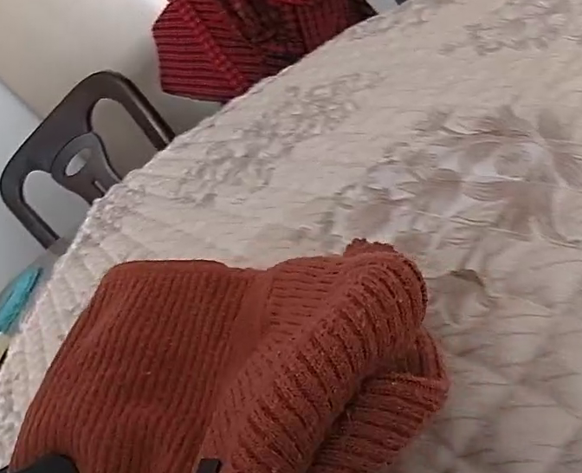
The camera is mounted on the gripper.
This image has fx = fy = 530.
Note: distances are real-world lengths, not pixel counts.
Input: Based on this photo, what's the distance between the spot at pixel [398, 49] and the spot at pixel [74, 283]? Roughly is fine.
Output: About 44 cm, straight-line.
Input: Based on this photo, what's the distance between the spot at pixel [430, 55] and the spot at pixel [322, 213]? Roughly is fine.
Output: About 18 cm, straight-line.
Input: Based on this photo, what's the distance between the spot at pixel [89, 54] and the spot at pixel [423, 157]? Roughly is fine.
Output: About 114 cm, straight-line.
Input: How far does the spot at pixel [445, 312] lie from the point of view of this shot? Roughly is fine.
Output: Close to 20 cm.
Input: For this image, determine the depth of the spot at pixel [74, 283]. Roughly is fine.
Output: Around 59 cm.
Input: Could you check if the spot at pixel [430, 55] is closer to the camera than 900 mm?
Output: yes
